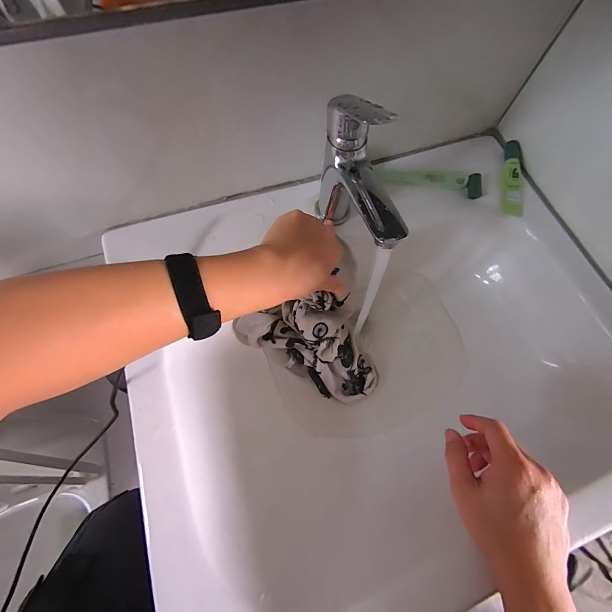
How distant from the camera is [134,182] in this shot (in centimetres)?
33.5

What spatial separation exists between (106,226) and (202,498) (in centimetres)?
33.8

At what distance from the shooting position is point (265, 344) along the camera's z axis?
45.5cm

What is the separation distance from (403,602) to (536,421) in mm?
270

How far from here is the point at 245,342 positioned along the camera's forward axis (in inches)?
17.60

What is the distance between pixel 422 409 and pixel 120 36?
0.538 m

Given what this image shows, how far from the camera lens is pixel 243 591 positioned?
0.859 feet

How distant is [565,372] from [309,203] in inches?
15.91

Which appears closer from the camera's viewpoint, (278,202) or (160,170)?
(160,170)

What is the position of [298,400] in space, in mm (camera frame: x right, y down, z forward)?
(-11, 146, 446)

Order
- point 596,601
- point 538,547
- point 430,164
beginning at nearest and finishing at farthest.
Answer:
point 538,547 < point 430,164 < point 596,601

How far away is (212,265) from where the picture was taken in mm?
231

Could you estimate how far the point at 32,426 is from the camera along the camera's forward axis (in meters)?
0.602

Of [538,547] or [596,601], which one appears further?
[596,601]

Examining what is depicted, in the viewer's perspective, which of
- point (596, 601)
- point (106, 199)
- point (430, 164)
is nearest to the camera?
point (106, 199)

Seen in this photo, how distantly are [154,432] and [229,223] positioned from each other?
26.7cm

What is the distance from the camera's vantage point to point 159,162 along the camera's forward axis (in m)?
0.334

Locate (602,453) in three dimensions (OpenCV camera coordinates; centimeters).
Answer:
(32.3, 16.1, 31.6)

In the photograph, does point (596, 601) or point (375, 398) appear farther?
point (596, 601)

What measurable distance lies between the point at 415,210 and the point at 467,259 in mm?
119

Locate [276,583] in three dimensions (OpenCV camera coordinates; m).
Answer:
(-0.028, 0.259, 0.271)

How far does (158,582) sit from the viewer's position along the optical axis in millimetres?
253

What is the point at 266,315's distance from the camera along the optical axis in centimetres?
44.2
